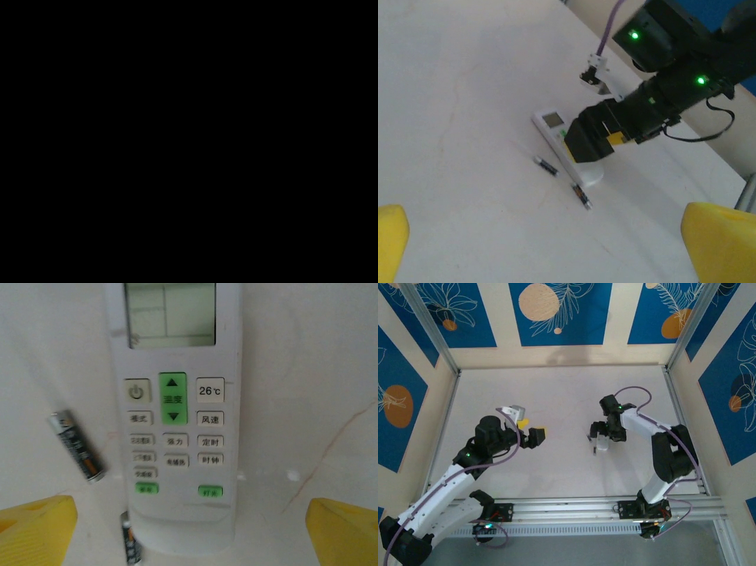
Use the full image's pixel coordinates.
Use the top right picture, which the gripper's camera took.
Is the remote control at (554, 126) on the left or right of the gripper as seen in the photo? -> Right.
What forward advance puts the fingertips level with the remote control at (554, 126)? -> Roughly 33.5 centimeters.
